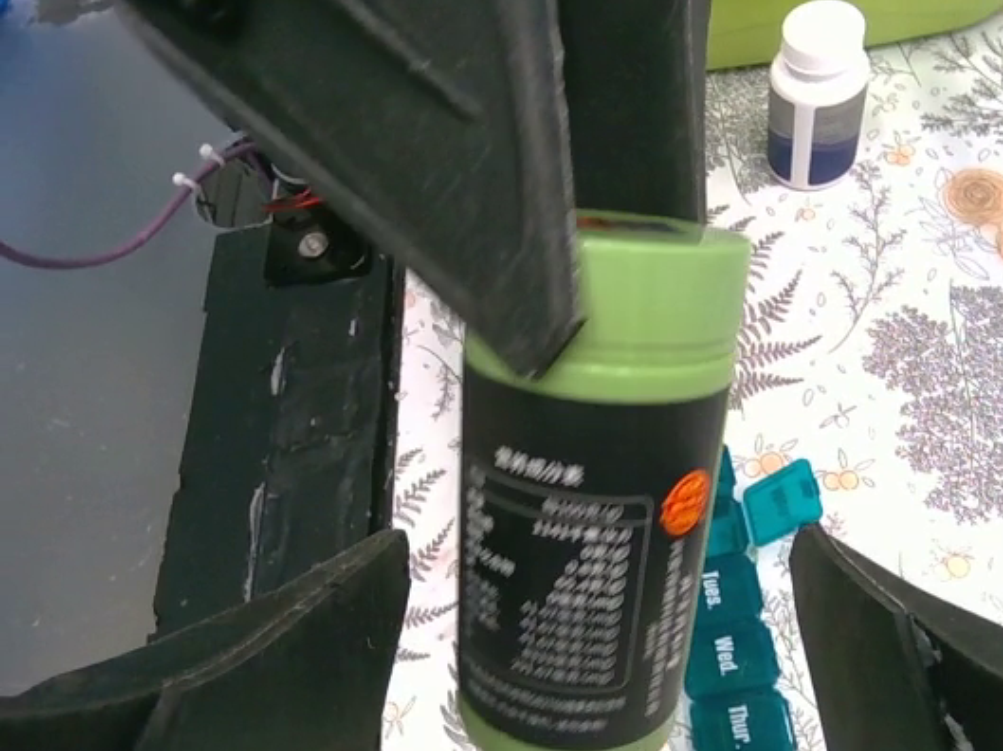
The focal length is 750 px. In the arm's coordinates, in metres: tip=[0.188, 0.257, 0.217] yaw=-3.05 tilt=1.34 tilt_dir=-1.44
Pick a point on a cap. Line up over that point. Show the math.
Cap: at (823, 31)
Going straight down, the gripper lands at: (600, 547)
Error right in the image: about 0.090 m
Error up in the image: about 0.294 m
Image right, in the arm's axes = (cos(yaw), sin(yaw)) = (cos(-3.05), sin(-3.05)) = (-0.996, -0.091)
Image up, in the arm's axes = (-sin(yaw), cos(yaw)) = (0.091, -0.996)
Move = error right * image right + error up * image up = 0.090 * (-0.996, -0.091) + 0.294 * (0.091, -0.996) = (-0.063, -0.301) m
Target = tip + move = (0.188, 0.257) + (-0.063, -0.301) = (0.125, -0.044) m
Distance to move = sqrt((-0.063)^2 + (-0.301)^2) = 0.308 m
Lined up before the move (within 0.02 m)? 0.308 >= 0.02, so no
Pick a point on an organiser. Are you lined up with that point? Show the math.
Organiser: at (744, 736)
Going straight down, the gripper lands at: (600, 547)
Error right in the image: about 0.027 m
Error up in the image: about -0.019 m
Image right, in the arm's axes = (cos(yaw), sin(yaw)) = (cos(-3.05), sin(-3.05)) = (-0.996, -0.091)
Image up, in the arm's axes = (-sin(yaw), cos(yaw)) = (0.091, -0.996)
Move = error right * image right + error up * image up = 0.027 * (-0.996, -0.091) + (-0.019) * (0.091, -0.996) = (-0.029, 0.016) m
Target = tip + move = (0.188, 0.257) + (-0.029, 0.016) = (0.159, 0.273) m
Distance to move = sqrt((-0.029)^2 + 0.016^2) = 0.033 m
Lined up (within 0.02 m)? 0.033 >= 0.02, so no
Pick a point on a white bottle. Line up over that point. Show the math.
White bottle: at (820, 69)
Going straight down, the gripper lands at: (600, 547)
Error right in the image: about 0.087 m
Error up in the image: about 0.281 m
Image right, in the arm's axes = (cos(yaw), sin(yaw)) = (cos(-3.05), sin(-3.05)) = (-0.996, -0.091)
Image up, in the arm's axes = (-sin(yaw), cos(yaw)) = (0.091, -0.996)
Move = error right * image right + error up * image up = 0.087 * (-0.996, -0.091) + 0.281 * (0.091, -0.996) = (-0.061, -0.288) m
Target = tip + move = (0.188, 0.257) + (-0.061, -0.288) = (0.127, -0.031) m
Distance to move = sqrt((-0.061)^2 + (-0.288)^2) = 0.294 m
Lined up before the move (within 0.02 m)? 0.294 >= 0.02, so no
